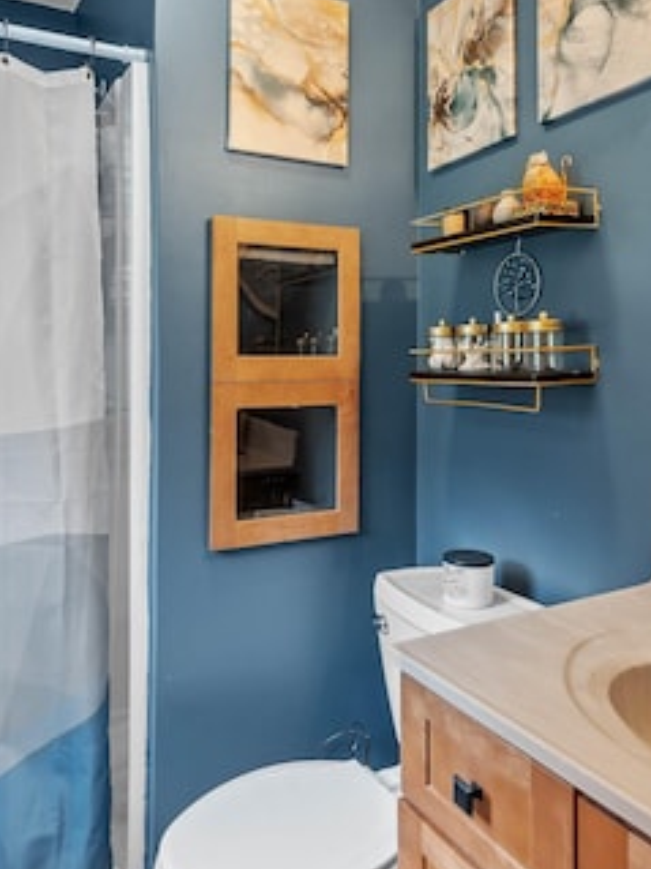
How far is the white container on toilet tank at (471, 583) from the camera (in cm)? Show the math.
Opposite edges: (467, 548), (467, 610)
Physical size ≈ 12.7 cm
Size in the image = 610 − 548 = 62 px
Focal length ≈ 730 px
Distance from the camera = focal length × physical size / size in the image = 730 × 12.7 / 62 = 149.5 cm
